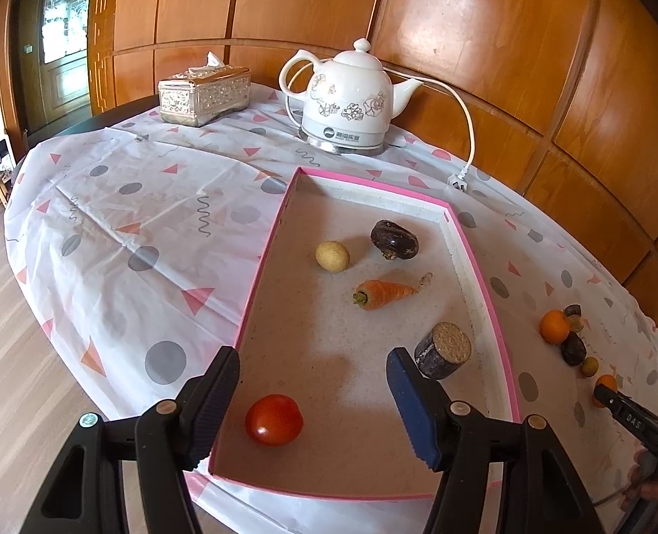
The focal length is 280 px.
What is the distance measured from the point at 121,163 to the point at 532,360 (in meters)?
0.574

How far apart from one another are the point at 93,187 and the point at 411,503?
18.05 inches

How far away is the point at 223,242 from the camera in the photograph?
0.780 feet

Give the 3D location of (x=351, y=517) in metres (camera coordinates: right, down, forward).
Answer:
(0.016, 0.145, 0.116)

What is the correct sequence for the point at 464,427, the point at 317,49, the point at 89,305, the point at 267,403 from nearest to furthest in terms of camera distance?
the point at 464,427 < the point at 267,403 < the point at 89,305 < the point at 317,49

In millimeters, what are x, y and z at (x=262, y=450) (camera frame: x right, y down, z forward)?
(-35, 101, 129)

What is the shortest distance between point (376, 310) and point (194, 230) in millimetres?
179

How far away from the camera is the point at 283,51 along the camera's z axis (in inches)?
19.68

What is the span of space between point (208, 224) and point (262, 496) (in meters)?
0.233

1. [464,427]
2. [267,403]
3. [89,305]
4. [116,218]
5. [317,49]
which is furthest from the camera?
[317,49]

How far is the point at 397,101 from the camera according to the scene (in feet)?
1.288

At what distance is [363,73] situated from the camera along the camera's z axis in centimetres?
34.9

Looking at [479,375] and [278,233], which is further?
[278,233]

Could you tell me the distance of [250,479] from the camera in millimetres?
115

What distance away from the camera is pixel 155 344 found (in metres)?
0.159

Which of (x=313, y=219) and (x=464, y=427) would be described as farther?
(x=313, y=219)

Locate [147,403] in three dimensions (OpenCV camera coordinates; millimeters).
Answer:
(-117, 89, 140)

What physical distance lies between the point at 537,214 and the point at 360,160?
36.4cm

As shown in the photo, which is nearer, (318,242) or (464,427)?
(464,427)

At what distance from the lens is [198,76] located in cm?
38.5

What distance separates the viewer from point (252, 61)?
1.781 feet

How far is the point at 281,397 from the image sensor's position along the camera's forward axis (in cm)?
13.6

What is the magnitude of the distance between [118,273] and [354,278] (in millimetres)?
201
